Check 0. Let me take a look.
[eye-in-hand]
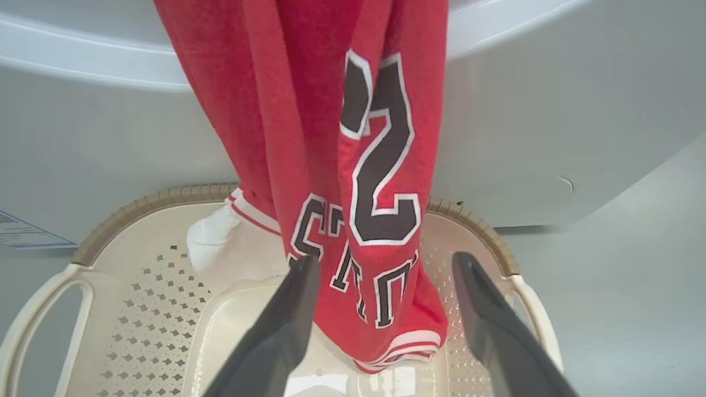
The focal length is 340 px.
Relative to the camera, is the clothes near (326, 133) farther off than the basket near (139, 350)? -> no
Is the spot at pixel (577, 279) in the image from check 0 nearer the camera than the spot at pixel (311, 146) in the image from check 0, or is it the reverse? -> The nearer one is the spot at pixel (311, 146) in the image from check 0.
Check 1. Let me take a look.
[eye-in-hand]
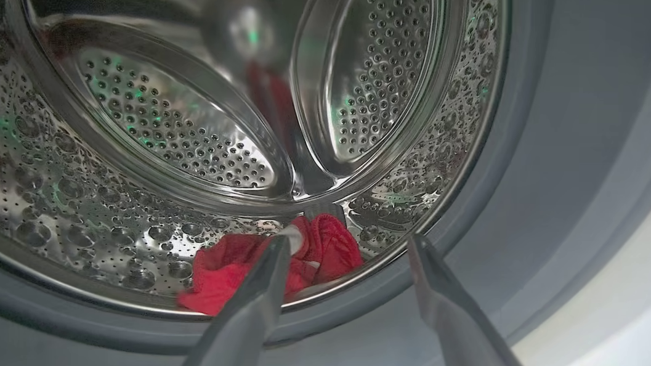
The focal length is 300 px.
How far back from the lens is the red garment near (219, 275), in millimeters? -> It's 205 millimeters away.
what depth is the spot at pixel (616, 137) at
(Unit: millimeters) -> About 80 millimeters.
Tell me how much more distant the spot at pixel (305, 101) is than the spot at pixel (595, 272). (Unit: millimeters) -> 297 millimeters farther.
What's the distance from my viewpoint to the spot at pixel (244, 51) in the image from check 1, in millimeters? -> About 379 millimeters from the camera.
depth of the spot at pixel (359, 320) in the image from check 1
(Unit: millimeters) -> The spot at pixel (359, 320) in the image from check 1 sits about 179 millimeters away.
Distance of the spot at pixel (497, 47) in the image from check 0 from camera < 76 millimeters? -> no
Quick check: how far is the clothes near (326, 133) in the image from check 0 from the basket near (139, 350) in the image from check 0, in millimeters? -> Best guess: 227 millimeters.
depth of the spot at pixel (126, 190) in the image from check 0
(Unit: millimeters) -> I'd say 243 millimeters.
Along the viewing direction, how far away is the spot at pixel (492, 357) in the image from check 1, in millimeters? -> Roughly 55 millimeters from the viewpoint.
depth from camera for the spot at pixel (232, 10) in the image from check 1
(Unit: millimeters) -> Looks like 352 millimeters.
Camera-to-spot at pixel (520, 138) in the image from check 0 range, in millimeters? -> I'd estimate 207 millimeters.
